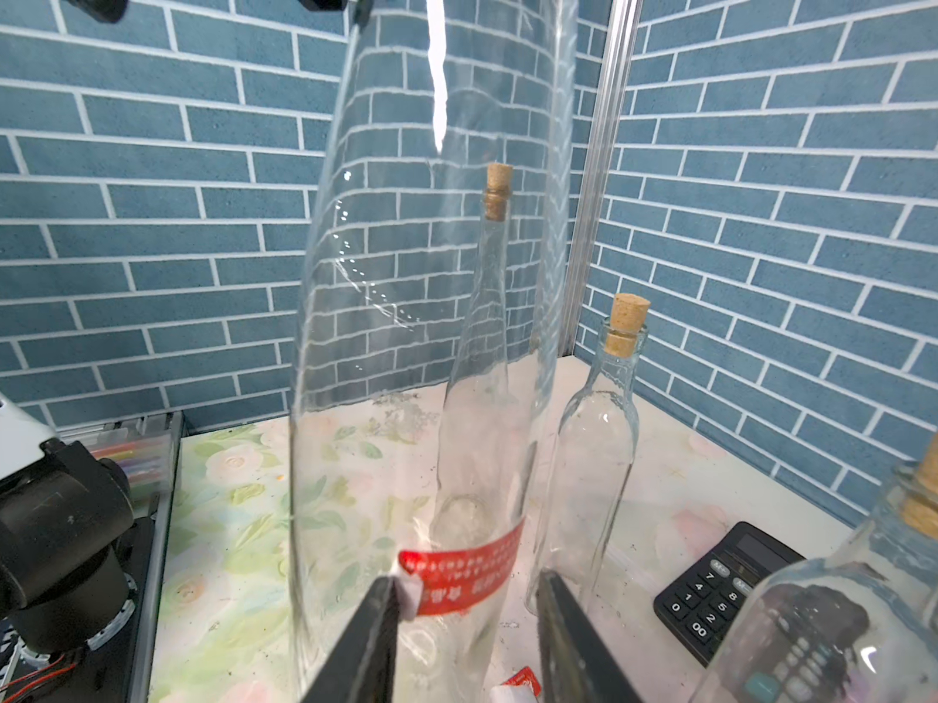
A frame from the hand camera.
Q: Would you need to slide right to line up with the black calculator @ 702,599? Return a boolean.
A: true
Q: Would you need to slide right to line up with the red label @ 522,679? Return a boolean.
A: true
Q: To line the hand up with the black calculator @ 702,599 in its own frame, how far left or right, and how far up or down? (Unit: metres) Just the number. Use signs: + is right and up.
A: (0.228, -0.259)
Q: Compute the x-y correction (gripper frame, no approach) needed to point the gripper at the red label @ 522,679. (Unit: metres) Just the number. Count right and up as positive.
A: (0.051, -0.262)
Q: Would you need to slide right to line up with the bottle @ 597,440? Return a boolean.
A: true
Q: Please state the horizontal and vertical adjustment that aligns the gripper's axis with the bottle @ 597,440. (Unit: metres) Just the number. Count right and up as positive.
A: (0.098, -0.082)
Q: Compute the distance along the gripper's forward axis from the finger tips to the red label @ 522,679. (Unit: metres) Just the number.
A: 0.115
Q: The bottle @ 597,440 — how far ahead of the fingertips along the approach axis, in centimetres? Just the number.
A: 16.6
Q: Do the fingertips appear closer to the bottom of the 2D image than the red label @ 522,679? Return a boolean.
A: false
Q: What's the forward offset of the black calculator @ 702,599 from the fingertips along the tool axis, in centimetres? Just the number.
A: 17.8
